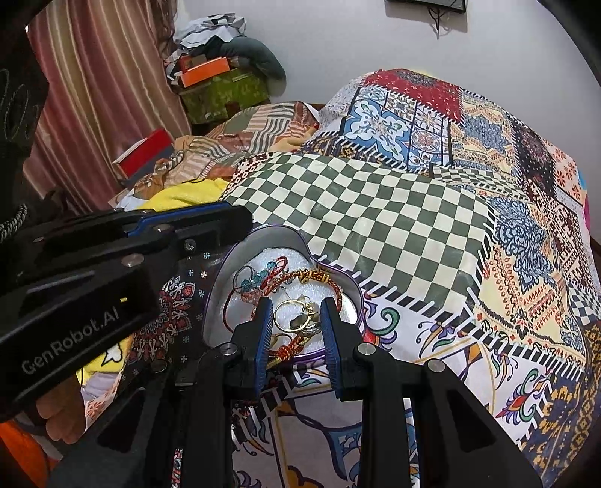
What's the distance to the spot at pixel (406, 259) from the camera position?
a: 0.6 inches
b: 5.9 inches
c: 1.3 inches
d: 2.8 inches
b
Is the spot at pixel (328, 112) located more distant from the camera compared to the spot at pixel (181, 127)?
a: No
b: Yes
a
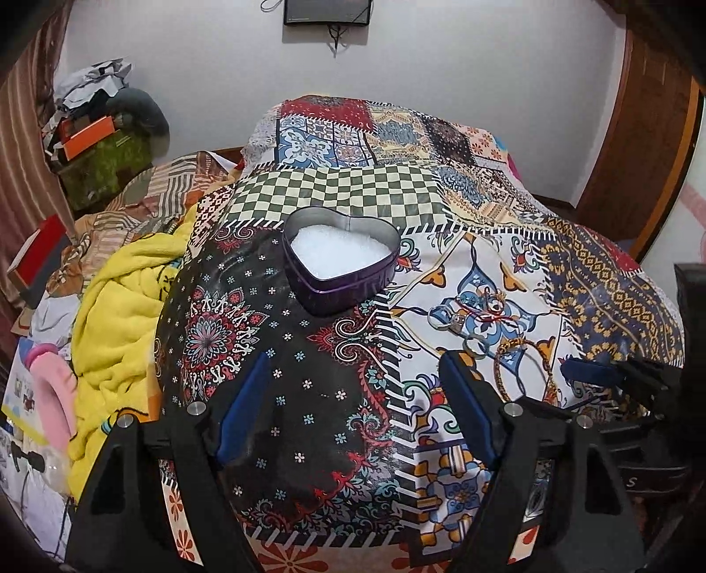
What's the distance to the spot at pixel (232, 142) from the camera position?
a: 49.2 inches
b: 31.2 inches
a
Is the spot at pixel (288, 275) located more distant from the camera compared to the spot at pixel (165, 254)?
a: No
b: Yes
a
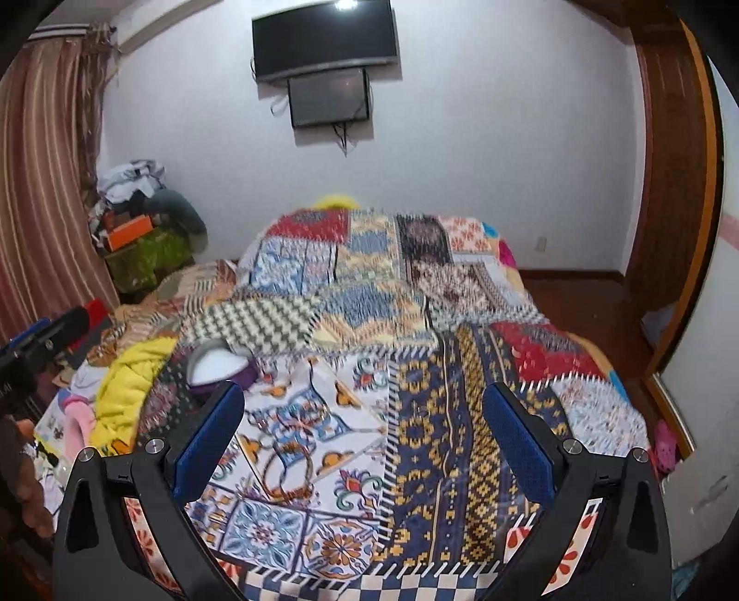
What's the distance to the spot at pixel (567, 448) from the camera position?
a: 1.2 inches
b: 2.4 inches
b
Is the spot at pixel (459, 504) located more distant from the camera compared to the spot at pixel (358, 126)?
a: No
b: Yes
a
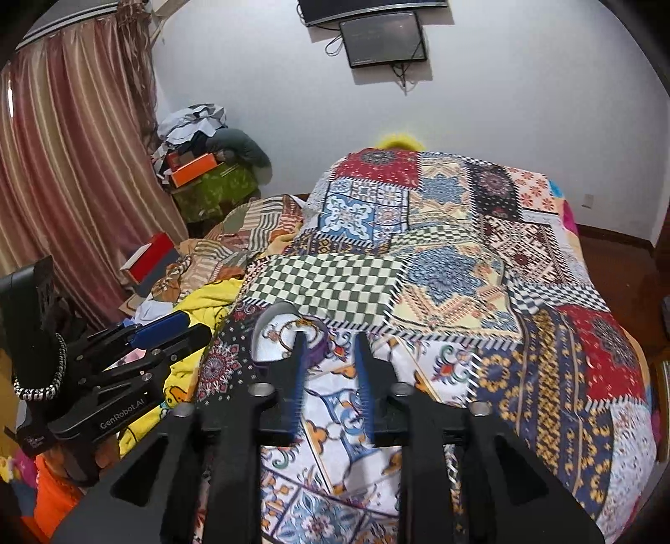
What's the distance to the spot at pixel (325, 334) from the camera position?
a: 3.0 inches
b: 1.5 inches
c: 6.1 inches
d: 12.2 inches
d
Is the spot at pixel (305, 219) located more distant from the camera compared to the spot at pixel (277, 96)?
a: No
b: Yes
a
